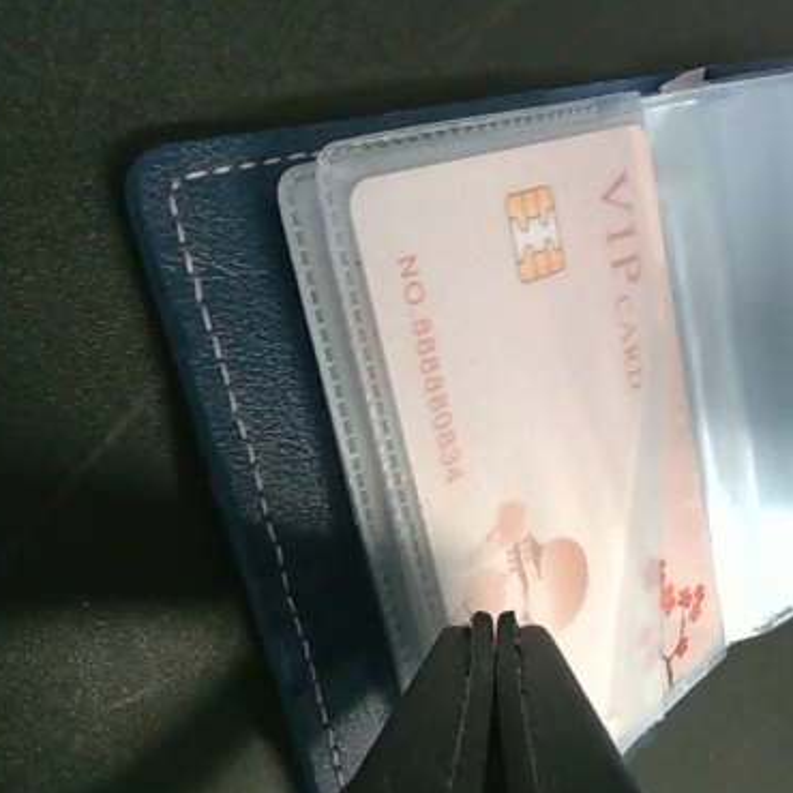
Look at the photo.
Q1. how much the gripper must go left-right, up-down and front-back for touching the pale VIP card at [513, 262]?
1: right 0.002 m, down 0.039 m and forward 0.029 m 2: right 0.002 m, up 0.039 m and forward 0.029 m
A1. 2

